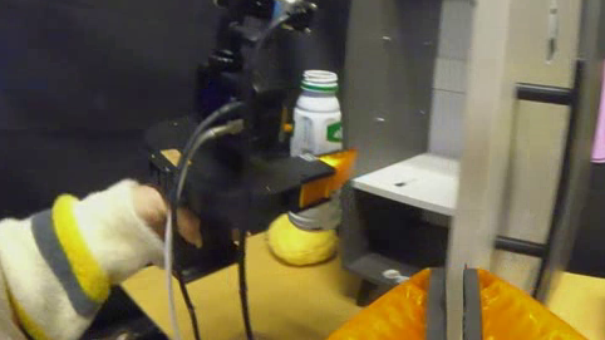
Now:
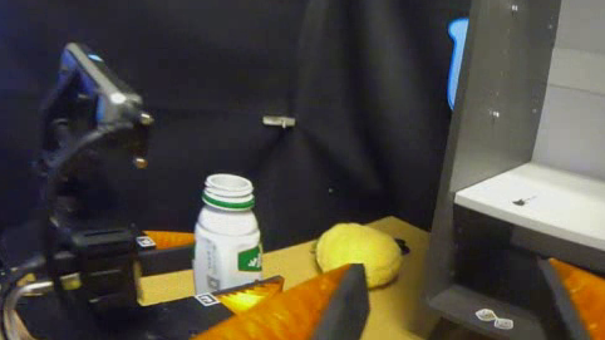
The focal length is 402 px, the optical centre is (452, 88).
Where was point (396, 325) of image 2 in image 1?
[334, 292]
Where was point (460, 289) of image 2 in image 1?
[373, 255]
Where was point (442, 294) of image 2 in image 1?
[359, 259]
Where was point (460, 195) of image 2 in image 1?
[355, 181]
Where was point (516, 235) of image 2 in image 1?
[422, 214]
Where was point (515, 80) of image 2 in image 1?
[396, 92]
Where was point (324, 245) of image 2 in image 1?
[273, 232]
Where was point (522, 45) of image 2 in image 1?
[400, 64]
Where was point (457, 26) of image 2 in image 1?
hidden
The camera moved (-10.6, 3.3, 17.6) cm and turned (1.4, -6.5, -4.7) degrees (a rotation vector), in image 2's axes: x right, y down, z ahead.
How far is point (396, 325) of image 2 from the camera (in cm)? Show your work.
In image 1: (334, 292)
Lens distortion: too large to triangulate
Depth by eye ≈ 55.2 cm
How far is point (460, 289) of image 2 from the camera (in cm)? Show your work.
In image 1: (373, 255)
Lens distortion: too large to triangulate
Depth by eye ≈ 52.3 cm
